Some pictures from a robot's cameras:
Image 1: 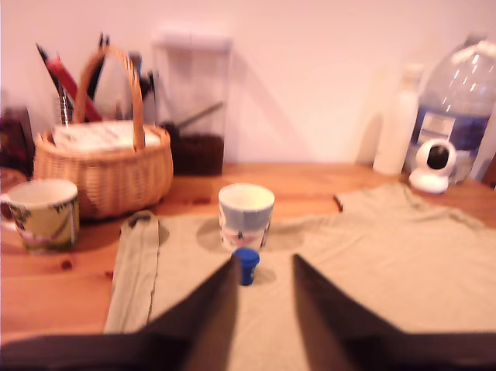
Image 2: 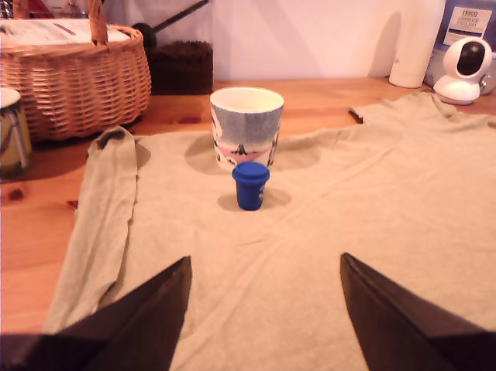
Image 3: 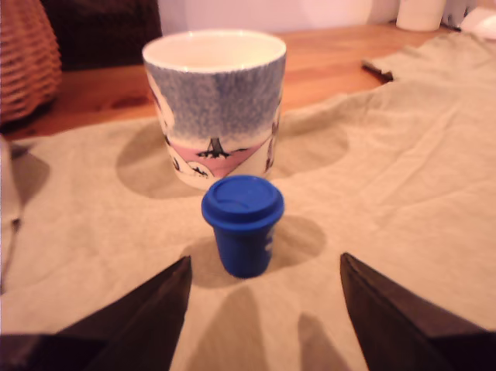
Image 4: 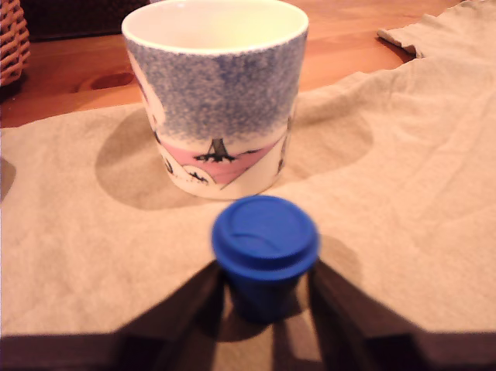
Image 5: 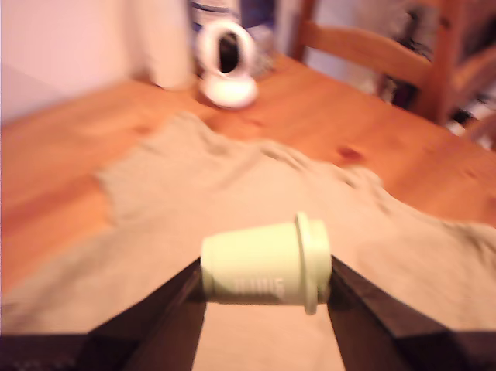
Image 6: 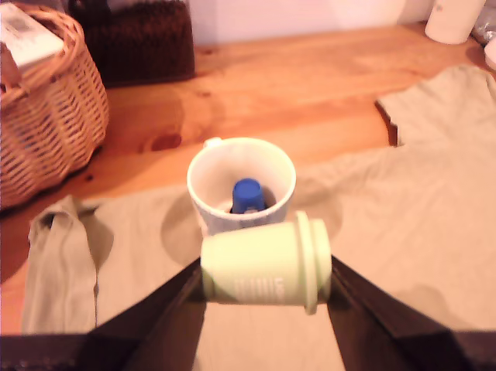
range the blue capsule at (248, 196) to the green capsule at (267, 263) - 6.9 in
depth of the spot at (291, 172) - 10.3 in
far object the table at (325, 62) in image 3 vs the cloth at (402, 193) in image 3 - the table
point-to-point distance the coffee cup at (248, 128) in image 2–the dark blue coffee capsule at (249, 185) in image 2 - 3.0 in
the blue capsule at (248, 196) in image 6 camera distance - 11.1 in
